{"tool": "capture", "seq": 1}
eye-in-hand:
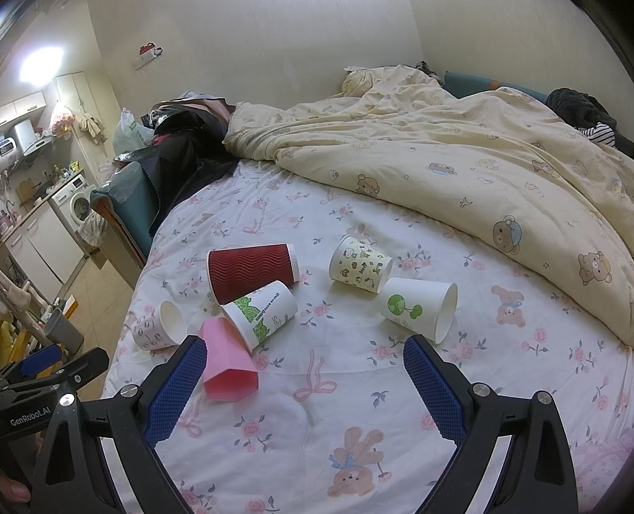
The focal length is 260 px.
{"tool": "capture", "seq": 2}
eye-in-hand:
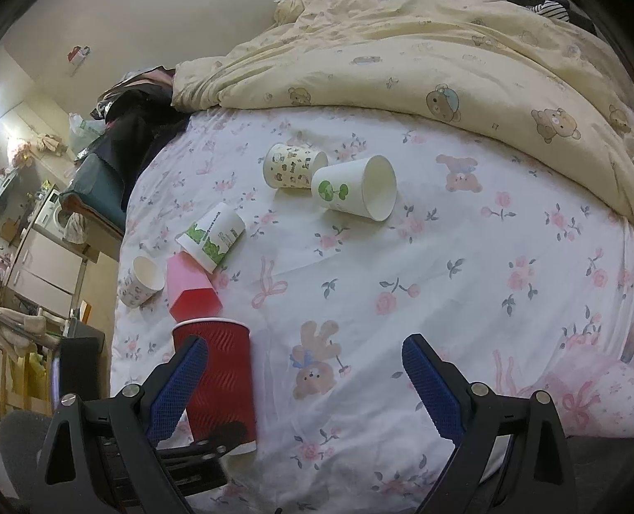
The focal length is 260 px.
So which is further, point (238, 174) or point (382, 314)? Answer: point (238, 174)
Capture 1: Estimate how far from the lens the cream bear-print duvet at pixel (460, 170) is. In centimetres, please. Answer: 40.1
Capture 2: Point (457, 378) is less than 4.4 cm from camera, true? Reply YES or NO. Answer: NO
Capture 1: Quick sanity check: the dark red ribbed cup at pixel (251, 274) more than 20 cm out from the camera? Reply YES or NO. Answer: YES
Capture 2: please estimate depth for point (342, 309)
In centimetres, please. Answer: 25.0
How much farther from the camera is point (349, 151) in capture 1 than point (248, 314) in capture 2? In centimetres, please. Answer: 25.6
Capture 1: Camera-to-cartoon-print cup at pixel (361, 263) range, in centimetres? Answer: 33.0
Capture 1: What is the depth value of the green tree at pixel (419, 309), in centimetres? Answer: 25.5
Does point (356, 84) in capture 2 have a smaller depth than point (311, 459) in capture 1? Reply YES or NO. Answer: NO
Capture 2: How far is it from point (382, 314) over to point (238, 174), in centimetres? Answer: 36.4
